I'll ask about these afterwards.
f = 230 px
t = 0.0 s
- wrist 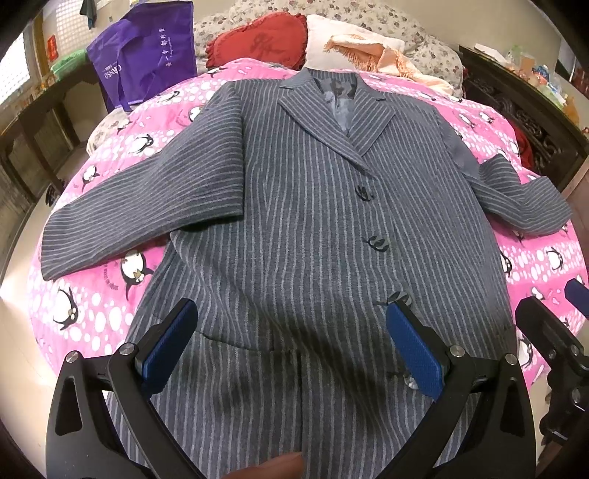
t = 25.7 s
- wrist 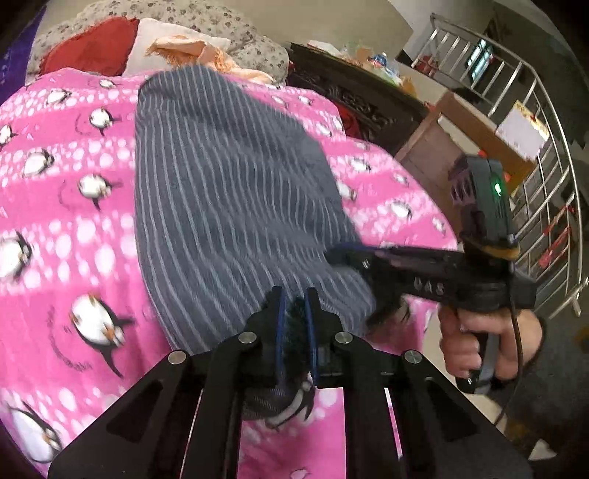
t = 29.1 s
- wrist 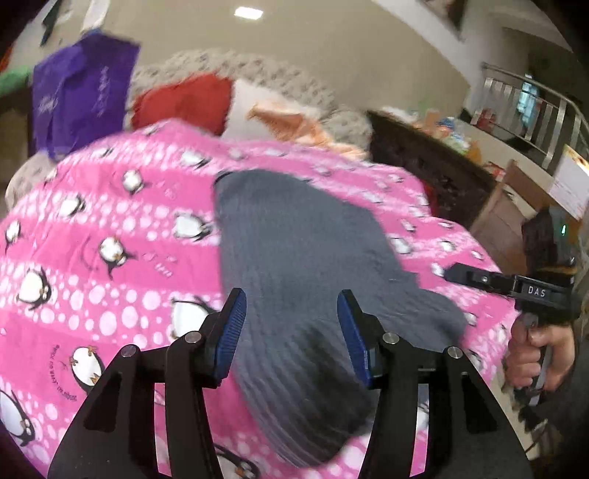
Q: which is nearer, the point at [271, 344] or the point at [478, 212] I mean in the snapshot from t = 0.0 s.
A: That's the point at [271, 344].
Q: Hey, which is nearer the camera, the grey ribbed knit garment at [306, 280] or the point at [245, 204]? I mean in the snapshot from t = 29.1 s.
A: The grey ribbed knit garment at [306, 280] is nearer the lens.
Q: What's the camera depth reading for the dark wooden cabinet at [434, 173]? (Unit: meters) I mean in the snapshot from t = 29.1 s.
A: The camera is 0.918 m from the dark wooden cabinet at [434, 173].
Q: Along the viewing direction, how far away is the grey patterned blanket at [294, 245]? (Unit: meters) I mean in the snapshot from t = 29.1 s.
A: About 0.227 m from the camera.
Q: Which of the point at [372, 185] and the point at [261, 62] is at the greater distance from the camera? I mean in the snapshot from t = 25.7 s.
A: The point at [261, 62] is further.
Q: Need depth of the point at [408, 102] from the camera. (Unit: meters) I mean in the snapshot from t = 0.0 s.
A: Its depth is about 0.316 m.
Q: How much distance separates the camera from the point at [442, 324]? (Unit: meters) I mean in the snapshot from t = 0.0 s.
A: I'd estimate 0.161 m.
